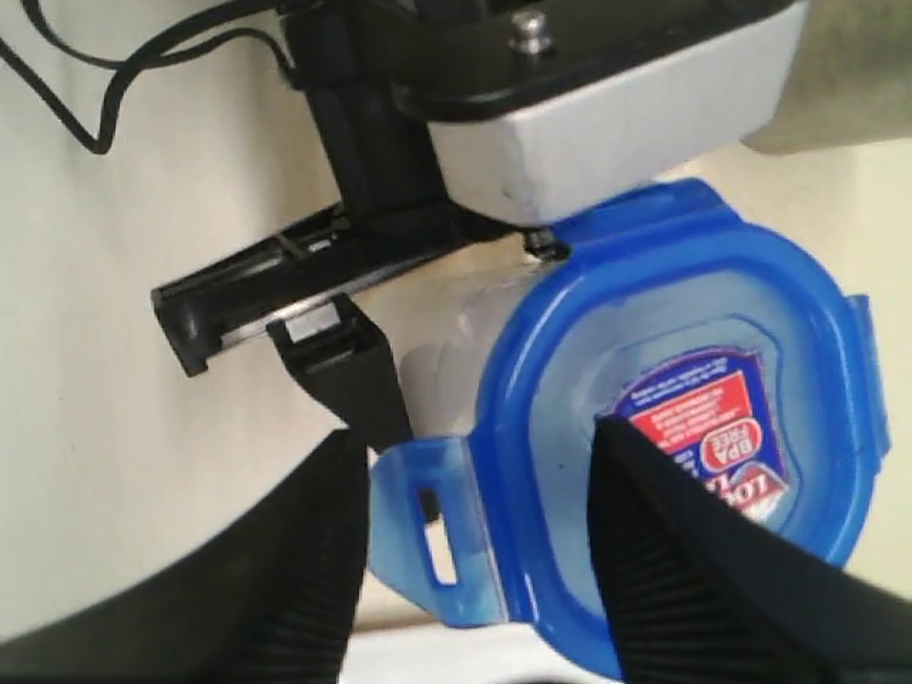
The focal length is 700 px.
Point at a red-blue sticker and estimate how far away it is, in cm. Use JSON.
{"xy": [701, 406], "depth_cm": 13.3}
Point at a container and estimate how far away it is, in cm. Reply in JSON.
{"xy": [686, 321], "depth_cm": 13.2}
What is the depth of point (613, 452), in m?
0.103
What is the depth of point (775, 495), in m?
0.134
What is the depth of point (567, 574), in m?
0.125
